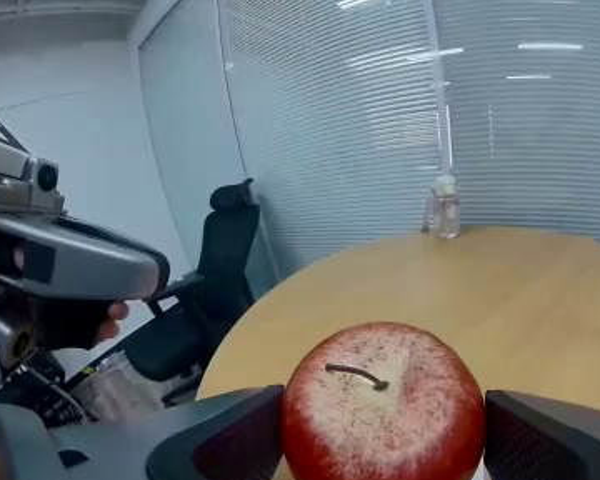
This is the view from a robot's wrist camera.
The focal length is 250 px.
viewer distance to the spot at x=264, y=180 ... 1374 mm.
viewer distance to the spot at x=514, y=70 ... 543 mm.
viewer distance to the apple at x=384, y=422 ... 53 mm.
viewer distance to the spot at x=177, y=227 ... 2163 mm.
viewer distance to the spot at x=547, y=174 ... 566 mm.
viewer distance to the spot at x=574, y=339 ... 190 mm.
